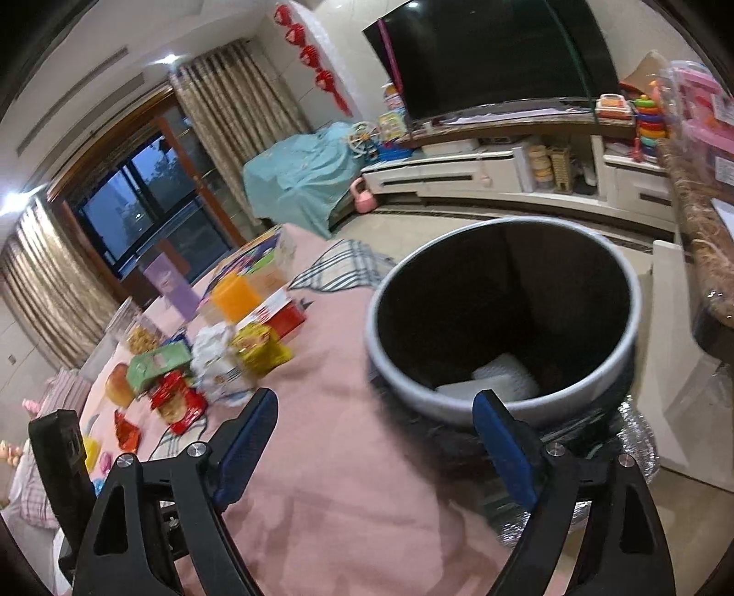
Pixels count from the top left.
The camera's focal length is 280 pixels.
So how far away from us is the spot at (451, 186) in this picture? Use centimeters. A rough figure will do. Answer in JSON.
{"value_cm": 133}
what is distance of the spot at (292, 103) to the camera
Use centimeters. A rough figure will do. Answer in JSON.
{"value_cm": 217}
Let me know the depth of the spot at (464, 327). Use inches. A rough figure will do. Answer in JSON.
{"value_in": 12}
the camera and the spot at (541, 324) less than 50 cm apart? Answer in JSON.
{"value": true}
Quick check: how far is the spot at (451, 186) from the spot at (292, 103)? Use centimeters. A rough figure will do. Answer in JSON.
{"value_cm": 207}
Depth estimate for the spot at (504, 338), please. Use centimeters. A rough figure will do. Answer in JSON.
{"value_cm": 30}
